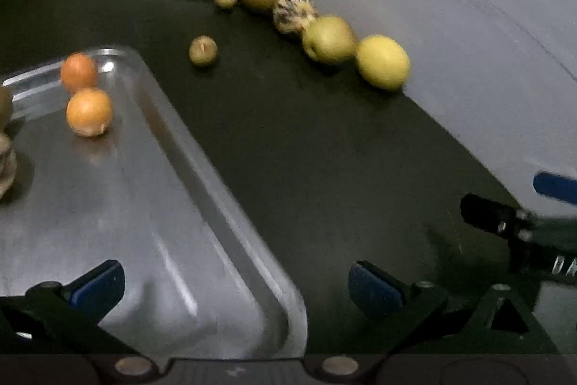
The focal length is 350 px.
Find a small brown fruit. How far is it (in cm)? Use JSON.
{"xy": [203, 51], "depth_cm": 30.3}
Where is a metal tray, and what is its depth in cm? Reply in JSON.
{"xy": [158, 210], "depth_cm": 22.6}
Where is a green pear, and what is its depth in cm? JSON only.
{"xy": [328, 39], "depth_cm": 31.8}
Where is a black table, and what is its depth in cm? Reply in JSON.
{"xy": [280, 144], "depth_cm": 28.0}
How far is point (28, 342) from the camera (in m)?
0.061
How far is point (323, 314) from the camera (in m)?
0.202
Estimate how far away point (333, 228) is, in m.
0.242
